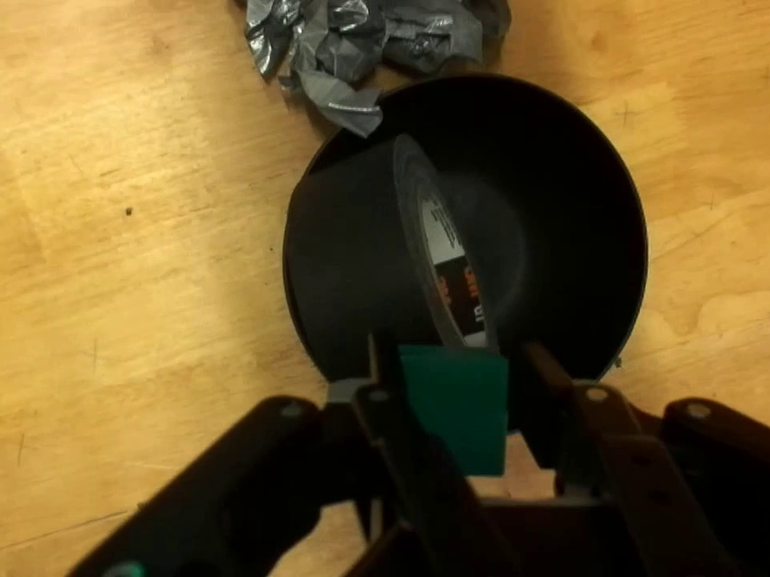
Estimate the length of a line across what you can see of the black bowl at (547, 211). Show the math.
Actual span ~ 16.0 cm
Opposite edges: (390, 93), (635, 318)
Span in pixels = sqrt((635 - 390)**2 + (318 - 93)**2) = 333 px
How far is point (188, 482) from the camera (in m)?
0.098
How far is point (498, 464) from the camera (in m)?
0.146
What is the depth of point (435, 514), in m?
0.084
